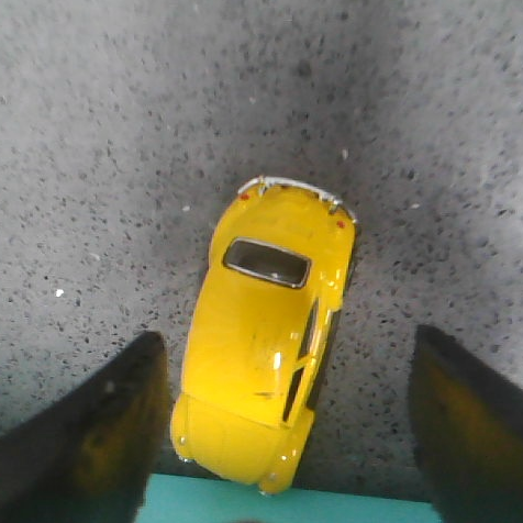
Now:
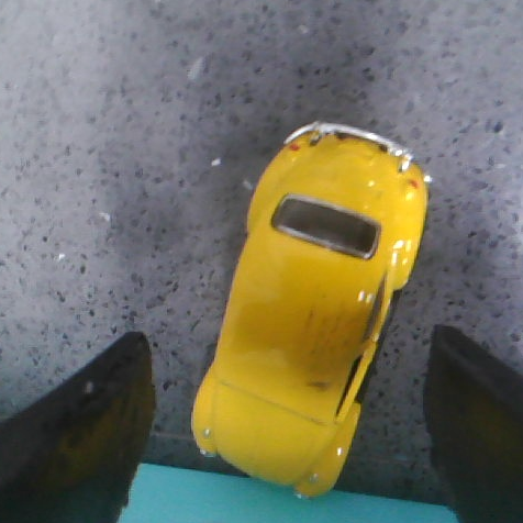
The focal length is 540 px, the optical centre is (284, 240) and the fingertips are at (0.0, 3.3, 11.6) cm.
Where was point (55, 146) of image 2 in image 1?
[53, 199]
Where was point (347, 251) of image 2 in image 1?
[282, 283]
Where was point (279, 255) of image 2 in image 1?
[229, 288]
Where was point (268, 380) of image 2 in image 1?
[225, 389]
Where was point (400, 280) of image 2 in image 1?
[332, 304]
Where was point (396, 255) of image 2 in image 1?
[326, 283]
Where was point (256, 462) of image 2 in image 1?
[223, 464]
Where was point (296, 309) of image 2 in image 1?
[242, 332]
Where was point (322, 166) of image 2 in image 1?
[265, 212]
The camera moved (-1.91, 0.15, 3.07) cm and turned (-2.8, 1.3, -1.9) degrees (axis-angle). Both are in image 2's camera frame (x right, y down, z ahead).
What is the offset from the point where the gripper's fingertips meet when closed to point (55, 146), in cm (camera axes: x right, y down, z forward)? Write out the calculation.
Same point in image 1: (53, 199)
Lens distortion: small
With the camera's turn undone = (53, 199) rotated by (2.8, -1.3, 1.9) degrees = (39, 164)
Parallax in y = 164 - 146 = 18 px
Pixels from centre = 164 - 240 = -76 px
Depth = (focal length * move down - pixels from centre * move ahead) / parallax = (540 * 0.15 - (-76) * 3.07) / 18 = (81 - (-233.32)) / 18 = 314.32 / 18 = 17.5 cm
Right of the camera = (x - centre x) * depth / focal length = (55 - 284) * 17.5 / 540 = -7.4 cm
Down from the camera = (y - centre y) * depth / focal length = (146 - 240) * 17.5 / 540 = -3.0 cm
Offset = (right, down, depth) - fingertips = (-7.4, -3.0, 17.5) - (0.0, 3.3, 11.6) = (-7.4, -6.3, 5.9) cm
Between the fingers? no
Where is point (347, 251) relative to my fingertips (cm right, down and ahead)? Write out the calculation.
Same point in image 1: (282, 283)
Lens distortion: small
With the camera's turn undone = (282, 283) rotated by (2.8, -1.3, 1.9) degrees = (269, 256)
Parallax in x = 269 - 347 = -78 px
Pixels from centre = 269 - 284 = -15 px
Depth = (focal length * move right - pixels from centre * move ahead) / parallax = (540 * (-1.91) - (-15) * 3.07) / (-78) = (-1031.4 - (-46.05)) / (-78) = -985.35 / (-78) = 12.6 cm
Right of the camera = (x - centre x) * depth / focal length = (347 - 284) * 12.6 / 540 = 1.5 cm
Down from the camera = (y - centre y) * depth / focal length = (251 - 240) * 12.6 / 540 = 0.3 cm
Offset = (right, down, depth) - fingertips = (1.5, 0.3, 12.6) - (0.0, 3.3, 11.6) = (1.5, -3.0, 1.0) cm
Between the fingers? no
